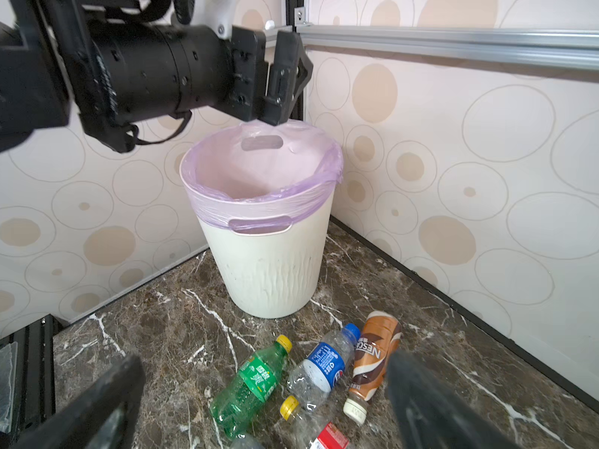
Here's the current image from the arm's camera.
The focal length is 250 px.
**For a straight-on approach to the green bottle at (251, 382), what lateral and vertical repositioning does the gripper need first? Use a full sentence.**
Aiming the tool tip at the green bottle at (251, 382) without moving forward requires 0.7 inches to the left and 11.8 inches down.

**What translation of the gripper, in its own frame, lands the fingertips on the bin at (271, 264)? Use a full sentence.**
Go 0.6 inches to the right, 5.9 inches down and 10.6 inches forward.

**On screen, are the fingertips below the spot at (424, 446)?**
Nope.

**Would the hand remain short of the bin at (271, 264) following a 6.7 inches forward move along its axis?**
yep

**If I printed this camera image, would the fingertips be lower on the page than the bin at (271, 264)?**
Yep.

